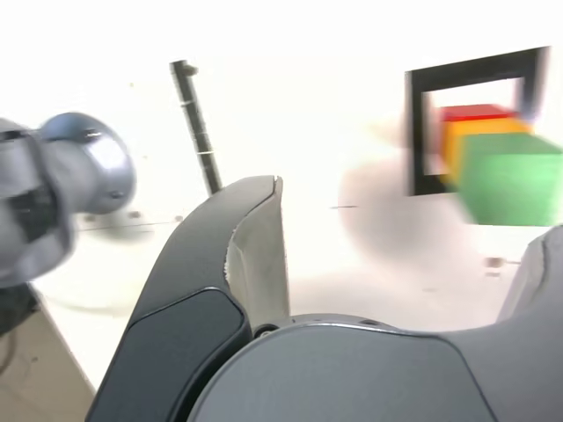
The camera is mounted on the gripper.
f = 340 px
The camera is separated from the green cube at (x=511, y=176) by 16.5 cm.
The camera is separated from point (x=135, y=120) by 32.0 cm.
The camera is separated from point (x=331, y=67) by 27.2 cm.
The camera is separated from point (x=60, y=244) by 27.8 cm.
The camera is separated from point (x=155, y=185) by 34.8 cm.
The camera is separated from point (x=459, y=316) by 35.9 cm.
